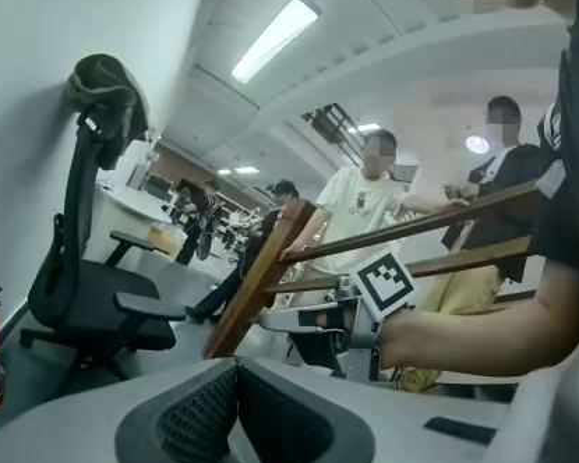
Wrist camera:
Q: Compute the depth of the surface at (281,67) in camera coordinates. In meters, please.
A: 2.13 m
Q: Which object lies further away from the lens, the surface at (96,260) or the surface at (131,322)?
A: the surface at (96,260)
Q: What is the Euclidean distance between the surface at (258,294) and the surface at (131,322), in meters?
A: 0.89 m
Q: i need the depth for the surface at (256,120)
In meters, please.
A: 3.16 m
